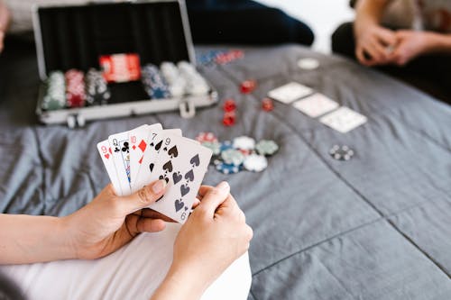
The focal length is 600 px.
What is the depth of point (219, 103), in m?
1.042
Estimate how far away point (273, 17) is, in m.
1.250
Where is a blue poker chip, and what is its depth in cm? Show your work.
Location: (227, 168)
Endpoints: (214, 163), (241, 170)
Span in pixels = sqrt((241 - 214)**2 + (170 - 163)**2) = 28 px
Physical span ~ 4.0 cm
Distance = focal length * physical span / span in pixels = 600 * 4.0 / 28 = 85.7 cm
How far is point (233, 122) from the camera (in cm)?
97.4
